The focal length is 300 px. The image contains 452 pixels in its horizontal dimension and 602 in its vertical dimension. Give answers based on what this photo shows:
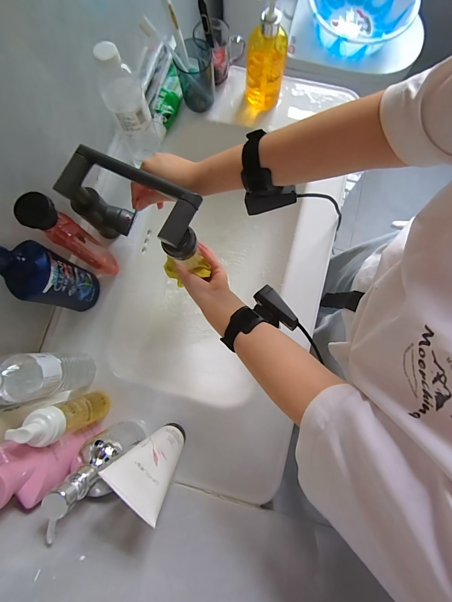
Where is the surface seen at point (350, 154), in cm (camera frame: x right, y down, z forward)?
(13.0, -15.2, 30.8)

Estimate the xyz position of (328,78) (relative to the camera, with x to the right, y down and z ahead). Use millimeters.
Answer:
(355, -773, 1032)

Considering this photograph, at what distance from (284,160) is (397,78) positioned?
1.07 meters

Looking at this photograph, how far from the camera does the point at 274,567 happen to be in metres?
0.36

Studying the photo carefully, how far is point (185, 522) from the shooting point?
0.41m

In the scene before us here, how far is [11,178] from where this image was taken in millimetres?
536

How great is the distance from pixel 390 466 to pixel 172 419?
1.316ft

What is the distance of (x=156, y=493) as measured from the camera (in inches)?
13.08

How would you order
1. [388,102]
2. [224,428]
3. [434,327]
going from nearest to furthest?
[434,327]
[388,102]
[224,428]

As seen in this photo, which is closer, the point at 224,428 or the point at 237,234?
the point at 224,428

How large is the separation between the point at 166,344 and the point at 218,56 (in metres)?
0.56

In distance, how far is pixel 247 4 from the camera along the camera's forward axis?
0.93m

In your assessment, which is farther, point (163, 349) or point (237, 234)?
point (237, 234)

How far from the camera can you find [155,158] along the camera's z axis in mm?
407

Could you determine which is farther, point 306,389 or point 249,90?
point 249,90

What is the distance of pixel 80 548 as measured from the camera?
0.32m

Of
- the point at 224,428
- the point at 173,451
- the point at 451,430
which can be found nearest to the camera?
the point at 451,430

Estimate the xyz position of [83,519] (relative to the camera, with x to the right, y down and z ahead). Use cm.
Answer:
(-17.2, 26.6, 36.0)

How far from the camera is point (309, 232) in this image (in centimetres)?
55.0

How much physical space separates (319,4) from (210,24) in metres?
0.74

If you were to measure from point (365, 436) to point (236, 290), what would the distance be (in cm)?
45.9

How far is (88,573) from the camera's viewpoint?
11.44 inches

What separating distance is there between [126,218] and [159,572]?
47.7cm
